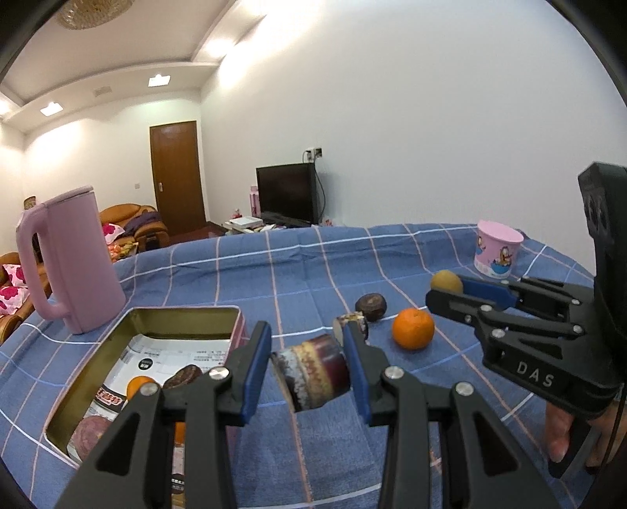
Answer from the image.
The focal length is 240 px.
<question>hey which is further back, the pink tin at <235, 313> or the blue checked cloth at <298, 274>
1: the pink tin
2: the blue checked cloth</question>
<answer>2</answer>
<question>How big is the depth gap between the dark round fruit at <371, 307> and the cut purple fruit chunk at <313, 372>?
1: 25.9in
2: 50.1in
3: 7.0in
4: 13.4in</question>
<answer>3</answer>
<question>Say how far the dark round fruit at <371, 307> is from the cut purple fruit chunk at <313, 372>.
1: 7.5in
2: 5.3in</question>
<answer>1</answer>
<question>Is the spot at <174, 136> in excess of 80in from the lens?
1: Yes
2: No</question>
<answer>1</answer>
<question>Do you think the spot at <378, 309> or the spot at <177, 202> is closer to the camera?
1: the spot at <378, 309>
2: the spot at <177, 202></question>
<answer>1</answer>
